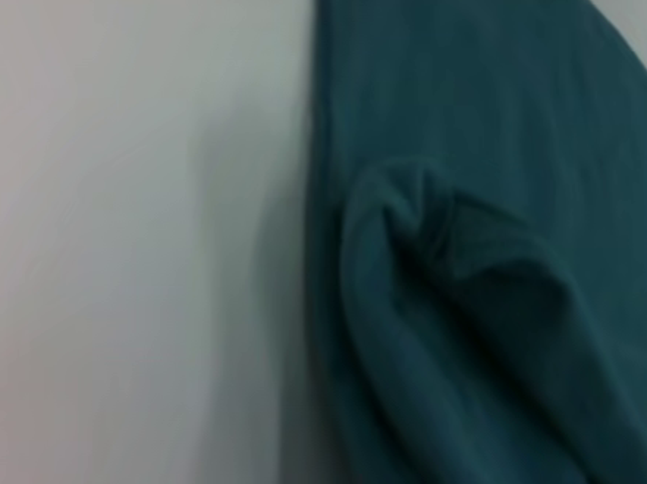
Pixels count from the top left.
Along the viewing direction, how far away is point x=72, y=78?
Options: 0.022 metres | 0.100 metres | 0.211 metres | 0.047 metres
0.211 metres
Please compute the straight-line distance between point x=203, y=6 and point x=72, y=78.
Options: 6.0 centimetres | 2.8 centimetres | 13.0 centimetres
6.0 centimetres
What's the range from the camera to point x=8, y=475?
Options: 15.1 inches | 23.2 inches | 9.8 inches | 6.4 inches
6.4 inches
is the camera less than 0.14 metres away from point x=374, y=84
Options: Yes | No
No
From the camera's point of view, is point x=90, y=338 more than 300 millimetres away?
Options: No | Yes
No
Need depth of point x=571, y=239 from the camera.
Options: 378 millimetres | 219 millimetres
378 millimetres
